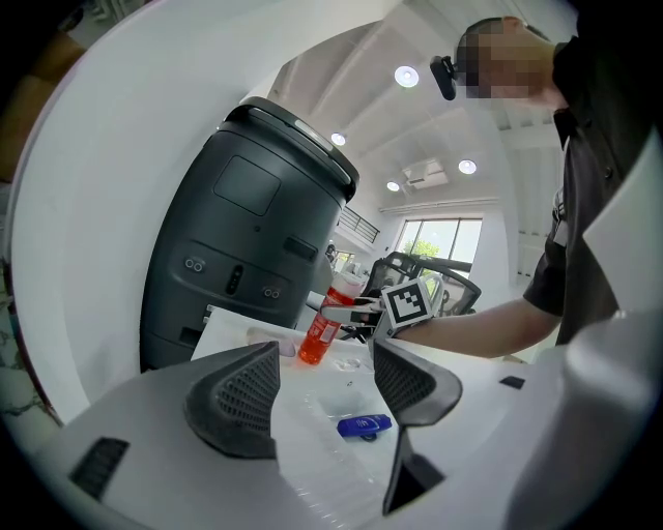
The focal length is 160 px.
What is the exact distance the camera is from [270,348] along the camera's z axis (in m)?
0.10

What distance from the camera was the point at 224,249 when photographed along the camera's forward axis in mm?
359

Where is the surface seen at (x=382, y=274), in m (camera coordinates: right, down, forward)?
(0.532, 0.095, 1.445)

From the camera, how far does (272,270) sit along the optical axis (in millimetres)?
437

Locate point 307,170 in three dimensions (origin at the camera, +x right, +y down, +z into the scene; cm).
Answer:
(-6.0, -28.8, 43.1)

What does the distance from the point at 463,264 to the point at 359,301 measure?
16.685ft

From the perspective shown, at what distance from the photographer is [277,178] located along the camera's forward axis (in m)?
0.40

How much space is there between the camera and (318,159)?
0.43 m

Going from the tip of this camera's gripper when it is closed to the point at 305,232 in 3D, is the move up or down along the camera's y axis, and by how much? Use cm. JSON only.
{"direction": "up", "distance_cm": 15.3}

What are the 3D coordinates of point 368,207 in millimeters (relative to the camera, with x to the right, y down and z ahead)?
(1771, -2477, 6387)

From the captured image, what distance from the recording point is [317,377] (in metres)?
0.29

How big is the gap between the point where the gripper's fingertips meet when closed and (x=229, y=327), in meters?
0.25

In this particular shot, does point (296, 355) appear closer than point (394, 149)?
Yes

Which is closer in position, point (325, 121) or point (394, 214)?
point (325, 121)

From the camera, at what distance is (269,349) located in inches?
3.70

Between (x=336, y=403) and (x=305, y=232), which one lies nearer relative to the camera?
(x=336, y=403)

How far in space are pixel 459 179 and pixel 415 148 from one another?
1663 millimetres

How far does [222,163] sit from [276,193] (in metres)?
0.17

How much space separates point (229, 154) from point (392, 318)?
0.53 meters

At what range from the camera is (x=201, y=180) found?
0.30 m

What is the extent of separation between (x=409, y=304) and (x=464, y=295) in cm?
90.9

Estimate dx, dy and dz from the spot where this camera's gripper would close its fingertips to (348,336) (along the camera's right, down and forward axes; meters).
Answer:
(0.236, 0.766, 1.565)

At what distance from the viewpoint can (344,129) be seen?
407.4 cm

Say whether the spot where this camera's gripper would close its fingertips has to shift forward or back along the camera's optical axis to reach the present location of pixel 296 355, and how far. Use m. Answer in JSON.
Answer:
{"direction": "forward", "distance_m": 0.199}

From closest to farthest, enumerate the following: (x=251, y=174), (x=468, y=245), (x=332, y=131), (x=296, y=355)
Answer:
(x=296, y=355) → (x=251, y=174) → (x=468, y=245) → (x=332, y=131)

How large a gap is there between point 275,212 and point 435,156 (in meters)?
5.35

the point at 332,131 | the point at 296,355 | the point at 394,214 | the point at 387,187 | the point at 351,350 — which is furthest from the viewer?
the point at 394,214
